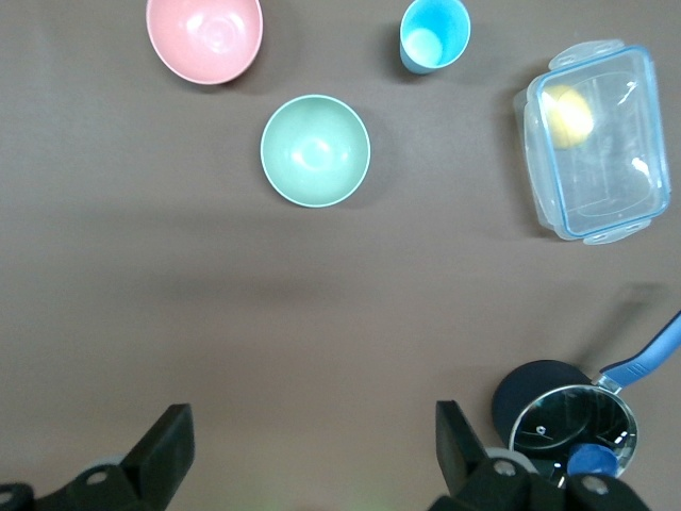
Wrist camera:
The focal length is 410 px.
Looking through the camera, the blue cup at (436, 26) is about 19.9 inches away.
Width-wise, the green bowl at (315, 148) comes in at 5.4 inches.
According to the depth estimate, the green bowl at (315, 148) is 21.6 inches from the camera.
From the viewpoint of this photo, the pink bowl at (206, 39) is 20.5 inches away.
